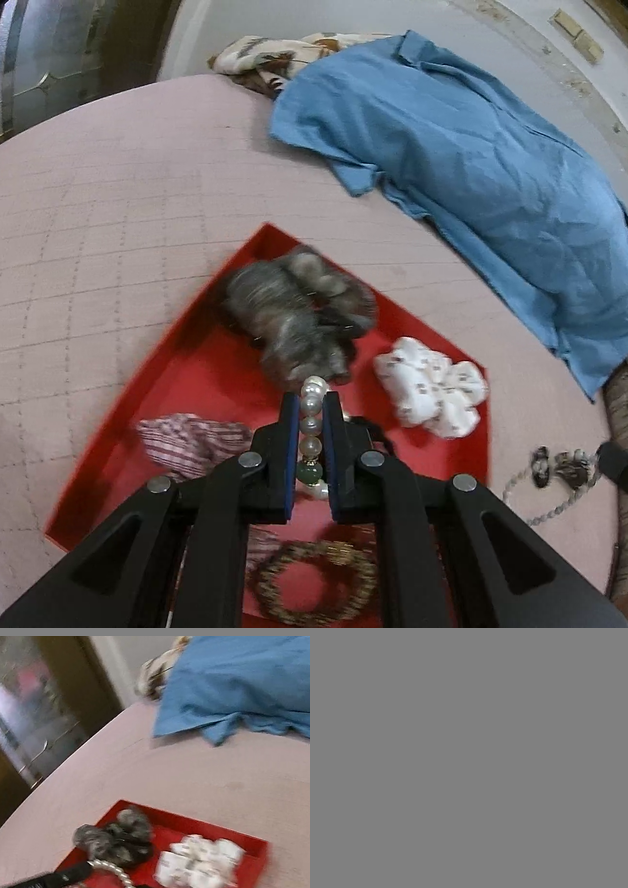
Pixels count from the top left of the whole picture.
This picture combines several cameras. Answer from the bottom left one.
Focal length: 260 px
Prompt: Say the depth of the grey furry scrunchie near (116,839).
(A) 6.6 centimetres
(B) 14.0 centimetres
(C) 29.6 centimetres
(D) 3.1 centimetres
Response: C

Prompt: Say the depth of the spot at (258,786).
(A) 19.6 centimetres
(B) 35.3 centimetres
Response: B

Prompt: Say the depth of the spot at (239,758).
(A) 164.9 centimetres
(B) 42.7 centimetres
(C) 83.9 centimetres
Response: B

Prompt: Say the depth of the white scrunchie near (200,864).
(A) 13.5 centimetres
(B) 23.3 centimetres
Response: B

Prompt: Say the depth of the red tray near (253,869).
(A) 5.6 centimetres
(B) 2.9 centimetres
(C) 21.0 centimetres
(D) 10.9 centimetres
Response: C

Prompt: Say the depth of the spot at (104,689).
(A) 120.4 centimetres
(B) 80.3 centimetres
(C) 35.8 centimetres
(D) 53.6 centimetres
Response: A

